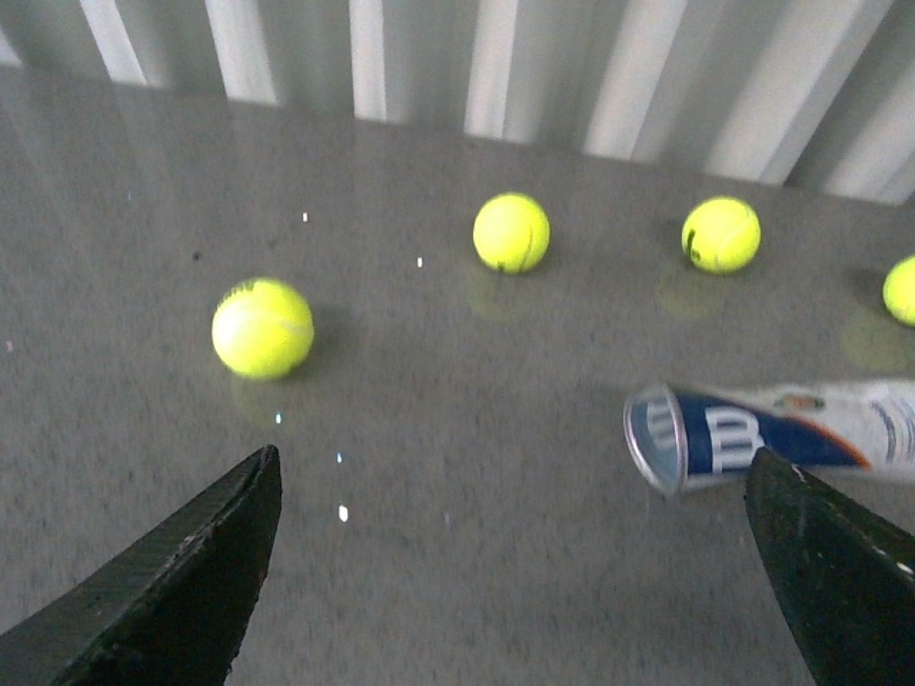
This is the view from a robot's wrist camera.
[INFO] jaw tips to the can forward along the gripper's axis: 0.188 meters.
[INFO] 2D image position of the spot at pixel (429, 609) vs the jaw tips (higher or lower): Lower.
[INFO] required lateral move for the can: Right.
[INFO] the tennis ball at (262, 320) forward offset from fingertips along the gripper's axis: 0.259 meters.
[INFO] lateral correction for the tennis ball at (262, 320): Left.
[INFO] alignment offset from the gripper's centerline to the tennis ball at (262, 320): 0.137 meters left; 0.101 meters down.
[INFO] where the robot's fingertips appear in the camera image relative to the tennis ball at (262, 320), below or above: Below.
